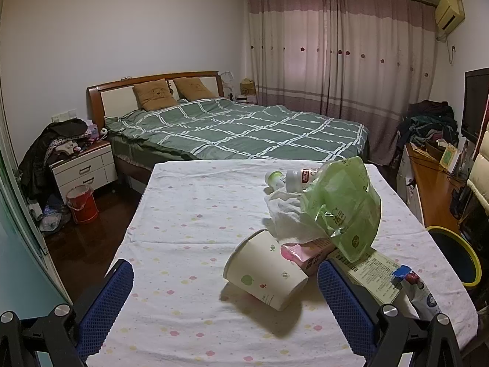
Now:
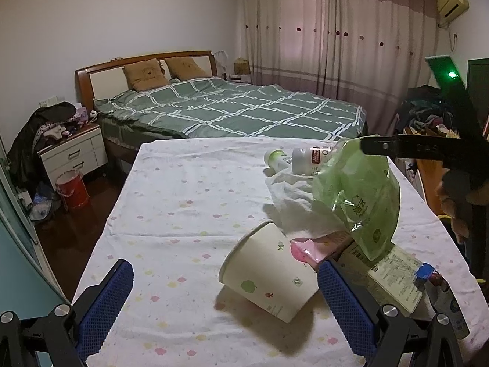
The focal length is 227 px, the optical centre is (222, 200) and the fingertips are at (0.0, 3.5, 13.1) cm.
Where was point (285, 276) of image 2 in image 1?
[275, 271]
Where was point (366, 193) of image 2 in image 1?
[345, 206]
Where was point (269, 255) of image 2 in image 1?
[262, 255]
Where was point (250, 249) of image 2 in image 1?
[247, 250]
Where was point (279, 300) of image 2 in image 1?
[271, 290]
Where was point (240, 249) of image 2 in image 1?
[239, 251]
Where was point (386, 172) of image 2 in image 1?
[365, 188]
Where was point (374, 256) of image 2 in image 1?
[354, 258]
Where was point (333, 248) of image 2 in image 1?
[317, 251]
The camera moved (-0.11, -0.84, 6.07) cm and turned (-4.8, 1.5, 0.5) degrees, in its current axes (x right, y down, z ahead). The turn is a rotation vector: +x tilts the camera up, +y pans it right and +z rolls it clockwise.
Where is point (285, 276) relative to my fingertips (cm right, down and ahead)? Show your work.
Same point in image 1: (275, 271)
Lens distortion: small
Corrected for the turn = (275, 271) rotated by (4.8, -1.5, -0.5) degrees = (268, 250)
Disparity in y = 250 − 276 = -26 px
Pixels from centre = 250 − 200 = 50 px
Depth = (focal length × move down − pixels from centre × move ahead) / disparity = (227 × (-0.84) − 50 × 6.07) / (-26) = (-190.68 − 303.5) / (-26) = -494.18 / (-26) = 19.0 cm
Right of the camera ≈ 5.7 cm
Down from the camera ≈ 6.8 cm
From the fingertips = (right, down, depth) − fingertips = (5.7, 6.8, 19.0) − (0.0, 3.5, 13.1) = (5.7, 3.3, 5.9) cm
Between the fingers? no
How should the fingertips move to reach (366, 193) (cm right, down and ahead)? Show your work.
Same point in image 1: (345, 206)
Lens distortion: too large to triangulate
Depth ≈ 20.9 cm
Right of the camera ≈ 15.7 cm
Down from the camera ≈ -0.7 cm
From the fingertips = (right, down, depth) − fingertips = (15.7, -0.7, 20.9) − (0.0, 3.5, 13.1) = (15.7, -4.2, 7.8) cm
Between the fingers? no
